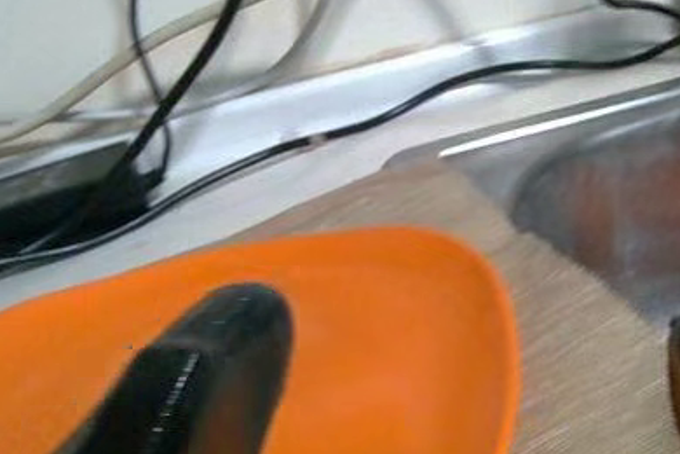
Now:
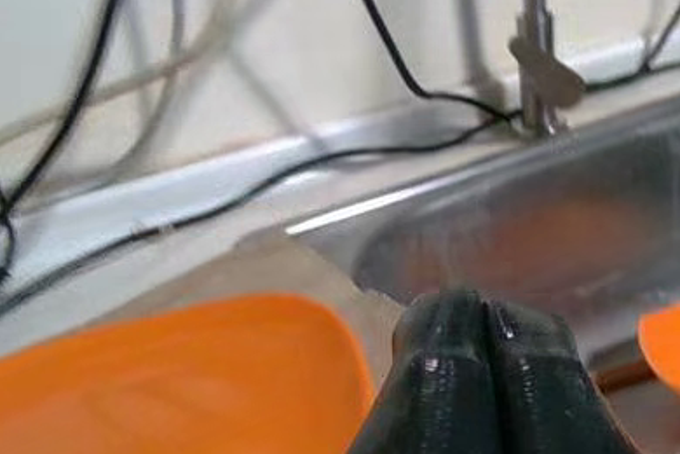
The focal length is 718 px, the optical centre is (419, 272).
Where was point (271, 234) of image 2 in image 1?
[424, 155]
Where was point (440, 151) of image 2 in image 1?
[622, 68]
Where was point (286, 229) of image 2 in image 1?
[440, 150]
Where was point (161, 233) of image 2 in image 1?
[313, 143]
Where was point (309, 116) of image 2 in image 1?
[478, 21]
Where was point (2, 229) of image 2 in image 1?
[160, 130]
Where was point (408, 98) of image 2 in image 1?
[592, 5]
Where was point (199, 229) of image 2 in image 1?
[352, 142]
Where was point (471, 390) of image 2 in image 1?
on the gripper
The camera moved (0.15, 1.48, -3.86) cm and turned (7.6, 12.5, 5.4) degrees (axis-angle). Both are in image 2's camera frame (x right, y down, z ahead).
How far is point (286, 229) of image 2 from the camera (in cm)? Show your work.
Match in image 1: (440, 150)
Lens distortion: small
Without the rotation = (440, 150) rotated by (-7.6, -12.5, -5.4) degrees = (275, 251)
Parallax in y = 251 - 229 = 22 px
Pixels from centre = 251 - 272 = -21 px
Depth = (focal length * move down - pixels from centre * move ahead) / parallax = (718 * 1.48 - (-21) * (-3.86)) / 22 = (1062.64 - 81.06) / 22 = 981.58 / 22 = 44.6 cm
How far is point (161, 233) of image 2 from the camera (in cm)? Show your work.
Match in image 1: (313, 143)
Lens distortion: small
Without the rotation = (313, 143) rotated by (-7.6, -12.5, -5.4) degrees = (140, 254)
Parallax in x = 140 - 161 = -21 px
Pixels from centre = 140 - 419 = -279 px
Depth = (focal length * move right - pixels from centre * move ahead) / parallax = (718 * 0.15 - (-279) * (-3.86)) / (-21) = (107.7 - 1076.94) / (-21) = -969.24 / (-21) = 46.2 cm
